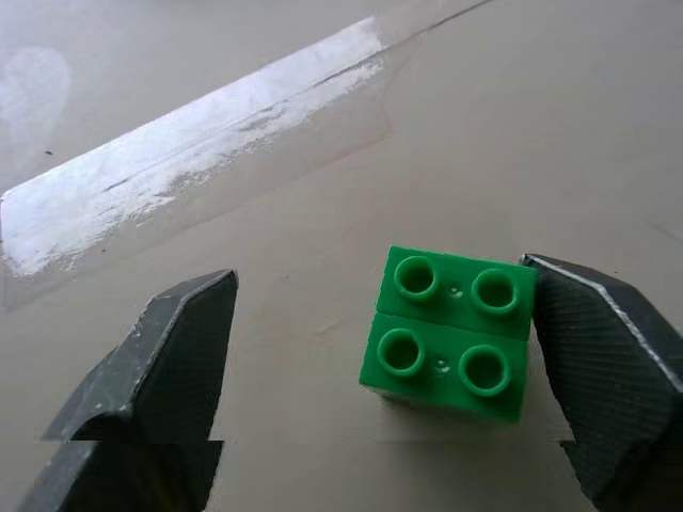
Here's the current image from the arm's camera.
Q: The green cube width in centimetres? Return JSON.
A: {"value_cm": 3.1}
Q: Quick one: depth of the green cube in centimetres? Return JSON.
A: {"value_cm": 8.8}
